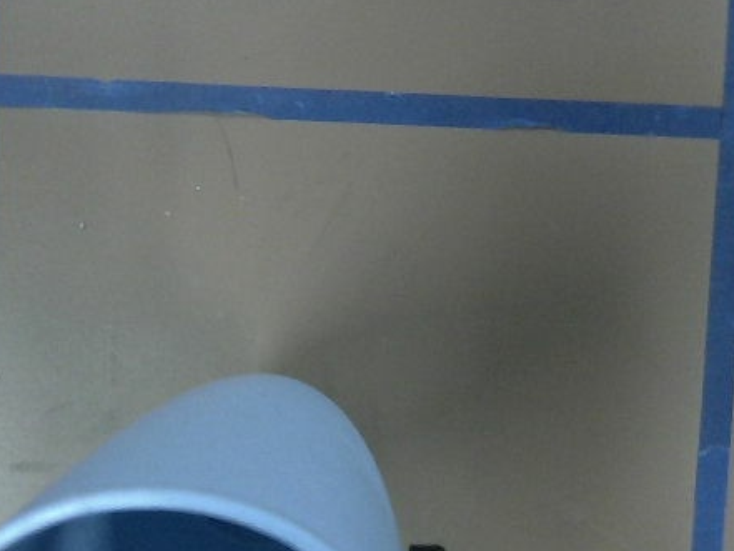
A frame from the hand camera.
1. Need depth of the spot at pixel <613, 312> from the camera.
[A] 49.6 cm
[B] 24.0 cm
[B] 24.0 cm
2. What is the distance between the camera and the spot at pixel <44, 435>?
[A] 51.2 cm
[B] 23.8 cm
[B] 23.8 cm
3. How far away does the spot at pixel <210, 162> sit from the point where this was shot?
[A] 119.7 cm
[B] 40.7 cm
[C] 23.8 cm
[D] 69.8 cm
[C] 23.8 cm
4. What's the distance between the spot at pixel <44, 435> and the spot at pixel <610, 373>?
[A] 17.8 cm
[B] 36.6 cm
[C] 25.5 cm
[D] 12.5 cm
[A] 17.8 cm
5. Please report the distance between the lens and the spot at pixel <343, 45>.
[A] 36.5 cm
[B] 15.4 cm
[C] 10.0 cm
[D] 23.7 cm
[D] 23.7 cm
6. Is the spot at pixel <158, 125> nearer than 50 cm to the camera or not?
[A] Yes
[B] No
[A] Yes
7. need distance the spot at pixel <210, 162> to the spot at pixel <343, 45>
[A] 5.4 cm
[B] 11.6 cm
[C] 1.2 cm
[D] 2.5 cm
[A] 5.4 cm
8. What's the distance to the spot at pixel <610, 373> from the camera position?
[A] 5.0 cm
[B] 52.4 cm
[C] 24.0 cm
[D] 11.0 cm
[C] 24.0 cm
